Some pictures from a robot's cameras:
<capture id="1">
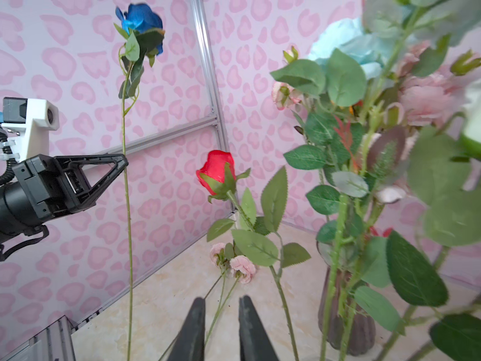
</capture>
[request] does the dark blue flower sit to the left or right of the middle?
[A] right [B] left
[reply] [B] left
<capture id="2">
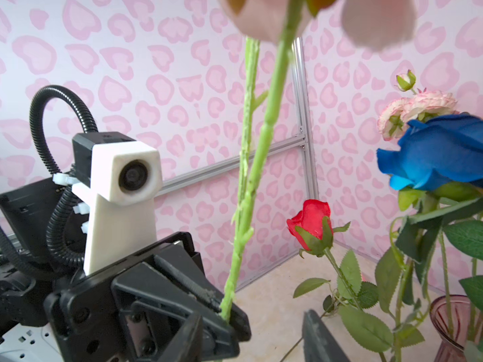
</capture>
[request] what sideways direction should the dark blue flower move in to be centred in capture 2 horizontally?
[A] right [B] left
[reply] [B] left
